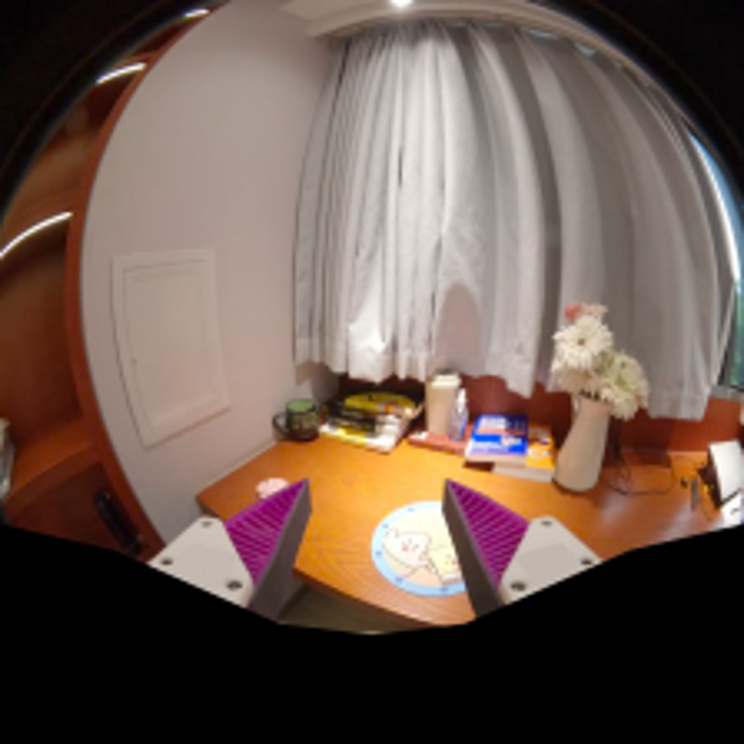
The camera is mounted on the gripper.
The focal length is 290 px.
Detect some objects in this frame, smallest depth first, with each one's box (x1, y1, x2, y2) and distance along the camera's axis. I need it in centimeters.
- white flower: [555, 316, 614, 372]; 41.3 cm
- round cartoon placemat: [372, 502, 465, 598]; 41.5 cm
- white flower: [551, 369, 591, 395]; 45.0 cm
- white flower vase: [555, 395, 611, 492]; 47.3 cm
- orange book: [492, 422, 555, 482]; 56.4 cm
- blue book: [465, 415, 528, 465]; 63.8 cm
- clear plastic bottle: [448, 389, 468, 442]; 67.4 cm
- beige tumbler: [425, 372, 462, 435]; 68.7 cm
- orange book: [409, 428, 468, 455]; 72.0 cm
- dark green mug: [272, 399, 319, 442]; 73.4 cm

